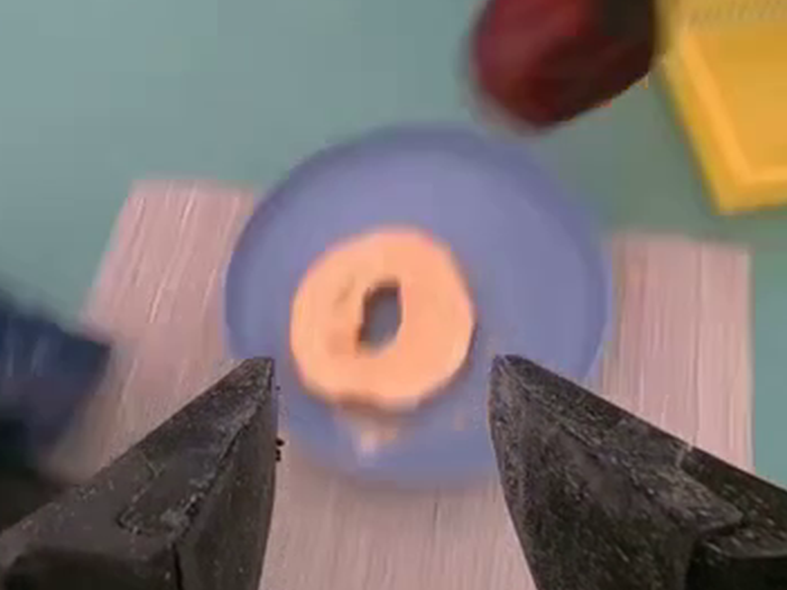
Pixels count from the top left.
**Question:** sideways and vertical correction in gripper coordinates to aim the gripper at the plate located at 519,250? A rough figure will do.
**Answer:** right by 9cm, down by 7cm

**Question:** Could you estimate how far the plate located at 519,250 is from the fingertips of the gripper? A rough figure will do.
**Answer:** 30cm

